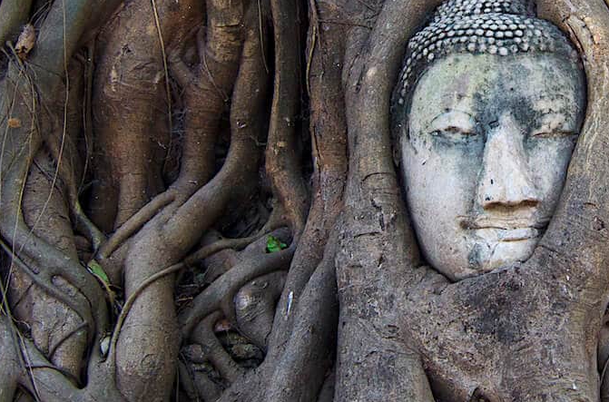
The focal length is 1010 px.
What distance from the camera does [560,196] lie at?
3207 millimetres

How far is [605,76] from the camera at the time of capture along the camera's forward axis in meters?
3.29

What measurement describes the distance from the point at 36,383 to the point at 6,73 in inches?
53.9

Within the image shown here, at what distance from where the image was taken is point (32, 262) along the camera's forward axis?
404 cm

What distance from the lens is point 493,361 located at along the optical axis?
10.1 feet

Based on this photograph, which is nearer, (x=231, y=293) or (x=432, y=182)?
(x=432, y=182)

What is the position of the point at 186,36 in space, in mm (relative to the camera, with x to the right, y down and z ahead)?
(-526, -729, 4486)

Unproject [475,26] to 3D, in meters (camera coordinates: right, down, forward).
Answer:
(0.57, -0.58, 3.40)

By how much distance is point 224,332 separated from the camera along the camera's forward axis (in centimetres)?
411

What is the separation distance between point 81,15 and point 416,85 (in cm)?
163

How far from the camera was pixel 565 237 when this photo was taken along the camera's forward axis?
3.09m

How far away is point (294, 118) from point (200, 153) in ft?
1.53

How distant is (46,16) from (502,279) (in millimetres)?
2388

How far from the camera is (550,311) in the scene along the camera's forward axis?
304 centimetres

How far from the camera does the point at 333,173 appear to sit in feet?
12.6

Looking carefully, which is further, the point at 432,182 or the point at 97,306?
the point at 97,306

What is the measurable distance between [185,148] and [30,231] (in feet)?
2.54

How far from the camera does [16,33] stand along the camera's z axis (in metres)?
4.33

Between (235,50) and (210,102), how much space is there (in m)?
0.25

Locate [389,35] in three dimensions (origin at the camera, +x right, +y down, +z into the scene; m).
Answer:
(0.30, -0.58, 3.58)

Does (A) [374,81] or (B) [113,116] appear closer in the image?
(A) [374,81]
